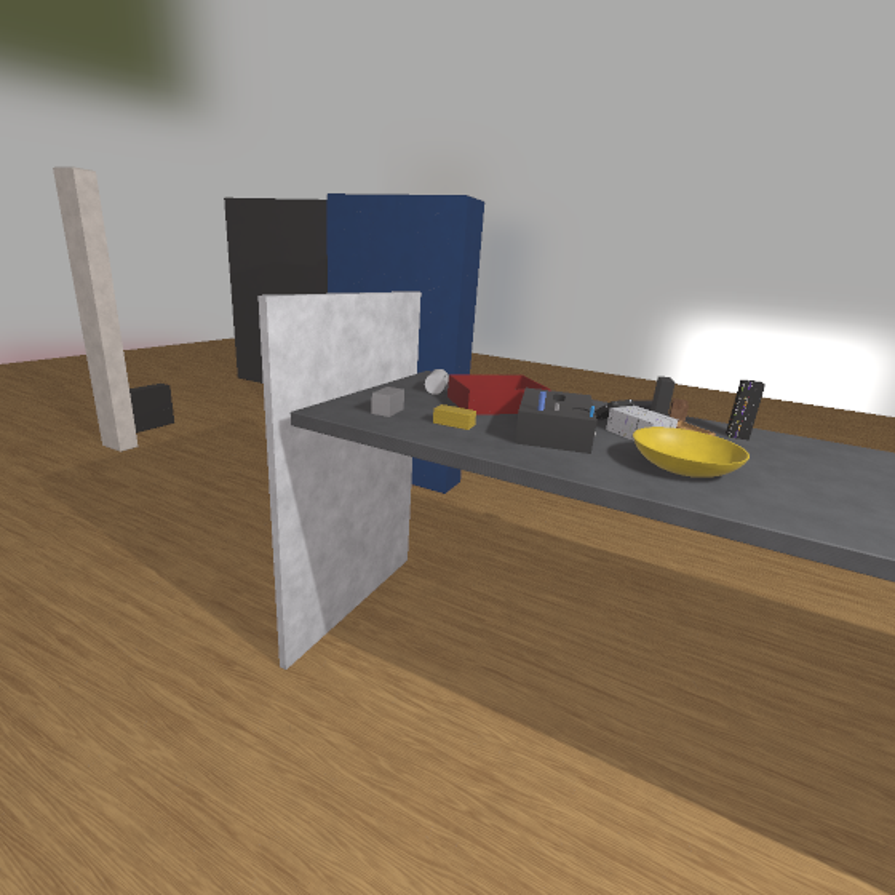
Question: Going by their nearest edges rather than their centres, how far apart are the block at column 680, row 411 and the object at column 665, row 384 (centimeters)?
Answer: 2.0

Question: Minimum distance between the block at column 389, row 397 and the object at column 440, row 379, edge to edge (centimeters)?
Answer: 15.5

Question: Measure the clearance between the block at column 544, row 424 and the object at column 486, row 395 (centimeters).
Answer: 1.1

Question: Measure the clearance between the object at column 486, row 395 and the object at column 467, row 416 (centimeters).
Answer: 5.9

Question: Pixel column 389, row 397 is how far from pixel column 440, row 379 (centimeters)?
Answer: 22.9

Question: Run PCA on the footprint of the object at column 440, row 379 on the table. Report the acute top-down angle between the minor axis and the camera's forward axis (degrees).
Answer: 82

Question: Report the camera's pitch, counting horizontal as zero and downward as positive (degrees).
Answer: 20

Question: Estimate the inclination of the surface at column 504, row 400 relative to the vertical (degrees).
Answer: 0

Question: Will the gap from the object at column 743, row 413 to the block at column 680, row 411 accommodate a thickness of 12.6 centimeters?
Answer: No

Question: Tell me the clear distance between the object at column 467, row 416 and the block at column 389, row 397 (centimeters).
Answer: 8.9

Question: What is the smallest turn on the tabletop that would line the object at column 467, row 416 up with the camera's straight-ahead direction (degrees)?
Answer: 68

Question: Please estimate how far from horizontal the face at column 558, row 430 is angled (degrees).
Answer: 90

